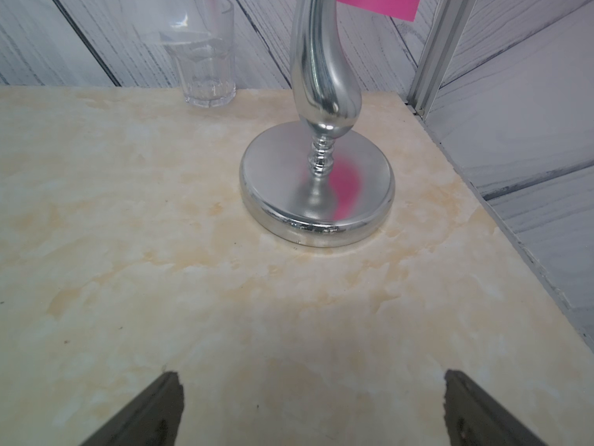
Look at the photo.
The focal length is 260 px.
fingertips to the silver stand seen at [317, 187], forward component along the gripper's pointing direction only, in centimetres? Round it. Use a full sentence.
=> The along-axis distance from the fingertips to the silver stand seen at [317, 187] works out to 15 centimetres.
